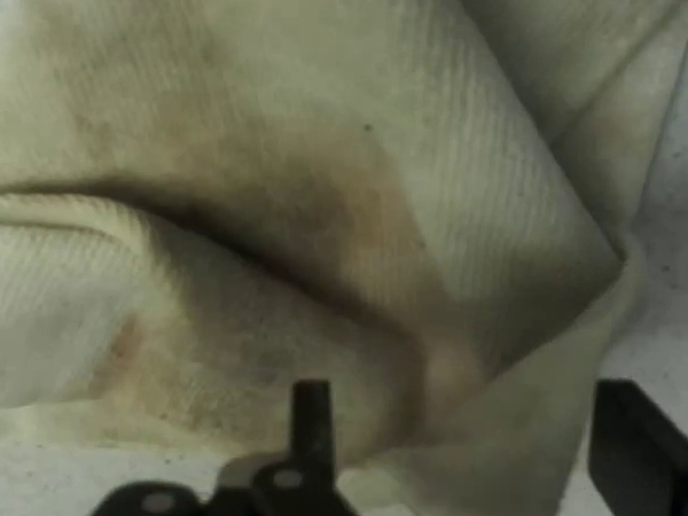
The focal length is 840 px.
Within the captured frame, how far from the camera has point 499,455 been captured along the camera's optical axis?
19.2 cm

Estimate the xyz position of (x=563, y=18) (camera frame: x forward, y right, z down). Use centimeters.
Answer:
(16.8, 4.2, -4.6)

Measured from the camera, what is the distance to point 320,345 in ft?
0.659

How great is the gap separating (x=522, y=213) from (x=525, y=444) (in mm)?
52

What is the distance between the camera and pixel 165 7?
0.164 m

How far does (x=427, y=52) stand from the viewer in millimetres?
162

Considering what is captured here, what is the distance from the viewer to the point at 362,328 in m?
0.208

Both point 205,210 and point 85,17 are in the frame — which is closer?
point 85,17

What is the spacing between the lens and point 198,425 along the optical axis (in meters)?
0.224

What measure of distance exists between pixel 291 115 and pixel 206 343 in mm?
57

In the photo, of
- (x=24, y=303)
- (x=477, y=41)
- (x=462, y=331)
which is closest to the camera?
(x=477, y=41)

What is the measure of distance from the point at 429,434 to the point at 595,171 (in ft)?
0.246

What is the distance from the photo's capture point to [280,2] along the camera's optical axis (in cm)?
16.2

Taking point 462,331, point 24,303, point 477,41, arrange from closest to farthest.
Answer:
point 477,41 < point 24,303 < point 462,331

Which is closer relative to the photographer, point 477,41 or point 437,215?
point 477,41

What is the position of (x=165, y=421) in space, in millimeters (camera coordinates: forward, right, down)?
(228, -49, 45)

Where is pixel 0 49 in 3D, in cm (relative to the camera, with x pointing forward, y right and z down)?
(17.0, -6.9, -4.2)

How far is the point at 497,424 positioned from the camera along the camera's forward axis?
0.194 metres

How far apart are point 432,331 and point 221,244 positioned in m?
0.057

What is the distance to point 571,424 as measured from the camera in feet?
0.609

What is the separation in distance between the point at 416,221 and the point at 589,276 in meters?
0.042

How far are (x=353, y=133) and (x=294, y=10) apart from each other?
0.029 meters

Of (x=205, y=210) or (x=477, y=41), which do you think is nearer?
(x=477, y=41)
